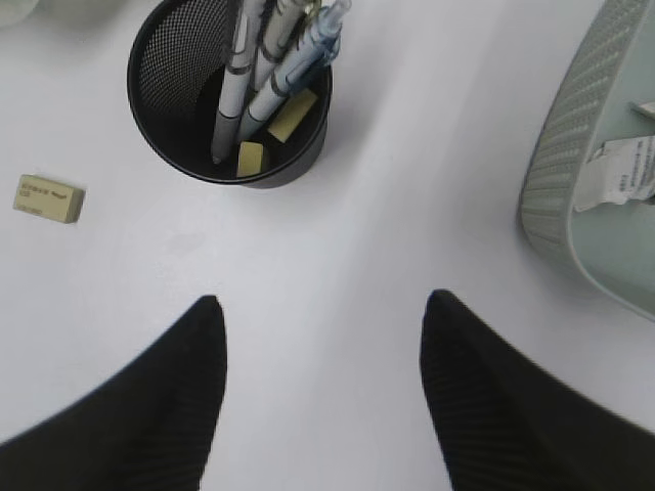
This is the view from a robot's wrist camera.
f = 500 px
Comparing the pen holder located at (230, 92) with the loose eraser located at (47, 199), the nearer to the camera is the pen holder.
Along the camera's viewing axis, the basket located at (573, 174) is 9 in out.
